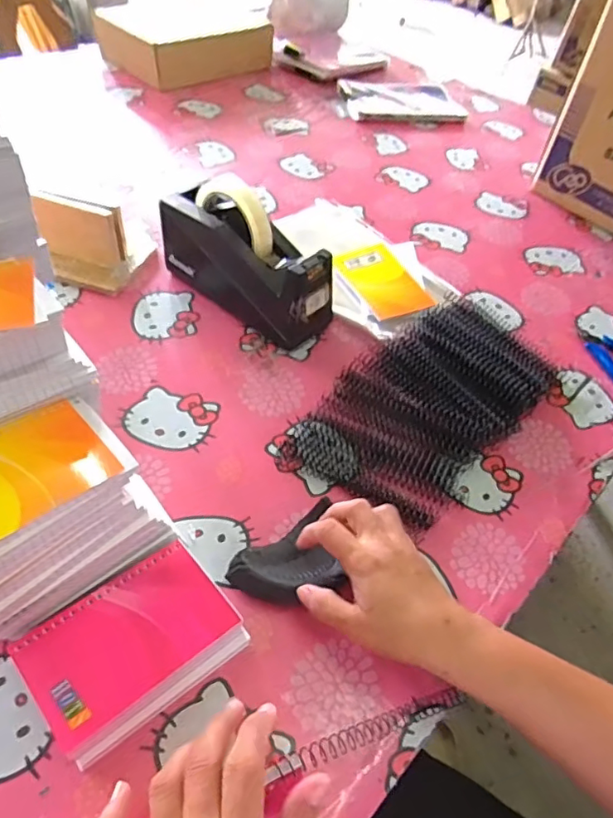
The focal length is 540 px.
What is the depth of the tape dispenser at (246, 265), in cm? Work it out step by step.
Edges: (160, 199), (331, 320)
Actual span ≈ 22.5 cm
Span in pixels = √((331 − 160)² + (320 − 199)²) = 209 px
Distance = focal length × actual span ÷ span in pixels = 540 × 22.5 ÷ 209 = 58.1 cm
